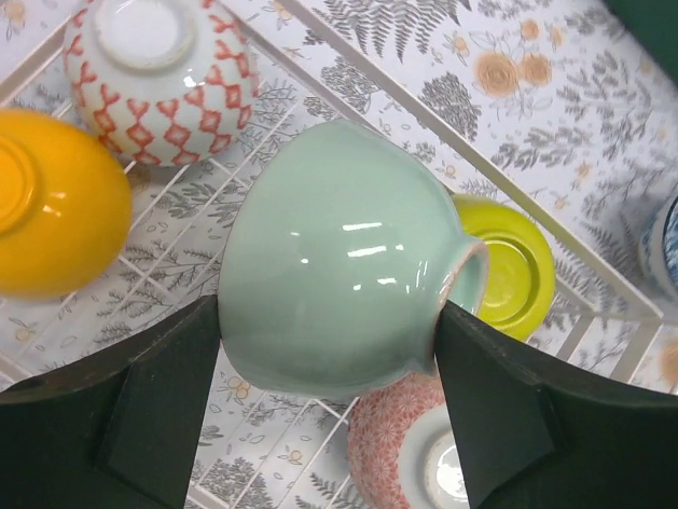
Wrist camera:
Depth reading at the yellow-green bowl at (512, 267)? Report lengths in centimetres.
Answer: 25.0
Based on this photo, what's the distance between the yellow-green bowl at (512, 267) and the red-and-white patterned bowl at (155, 64)? Report lengths in centimetres.
Answer: 22.7
pixel (342, 128) further from lens than pixel (564, 273)
Answer: No.
Compare the depth of the red-and-white patterned bowl at (155, 64) and the pale mint bowl at (339, 263). Which is farther?
Answer: red-and-white patterned bowl
If you measured straight from the pale mint bowl at (339, 263) to the rack at (597, 259) with a ruler, what would you get? Report lengths in centimetres.
Answer: 20.0
what depth is the pink-red bowl at (407, 452) at
Report lengths in centimetres.
Answer: 23.6
Of the rack at (597, 259) and the orange bowl at (54, 204), which lies nearer to the camera?
Answer: orange bowl
Where along the depth axis is pixel (326, 442), counting from the camera? Report lengths in centimetres.
Answer: 31.9
